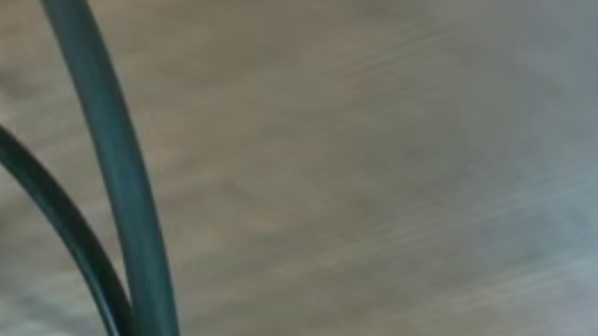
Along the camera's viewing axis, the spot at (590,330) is 195 mm out.
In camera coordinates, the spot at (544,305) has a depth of 191 mm.
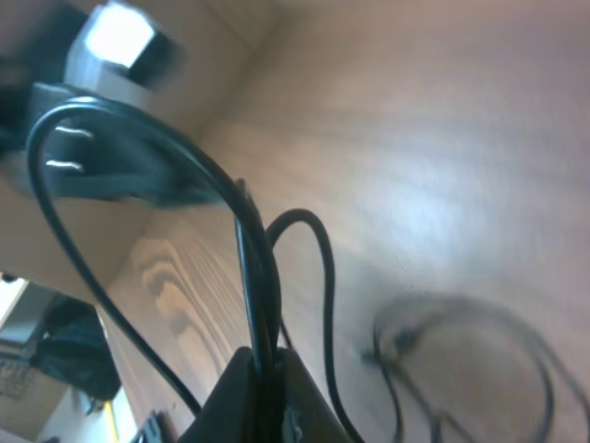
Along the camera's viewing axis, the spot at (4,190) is 700 mm out.
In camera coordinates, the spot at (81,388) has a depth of 2003 mm.
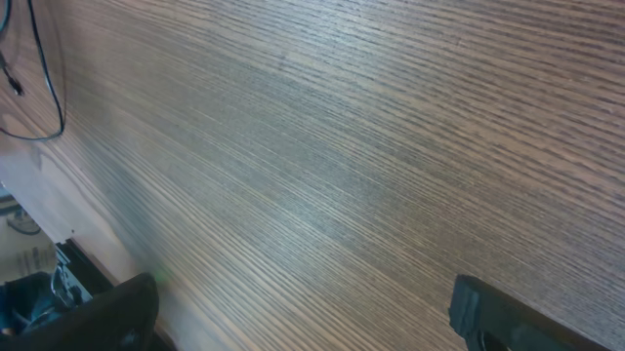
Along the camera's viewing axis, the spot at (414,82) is 142 mm out.
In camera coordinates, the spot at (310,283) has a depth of 213 mm.
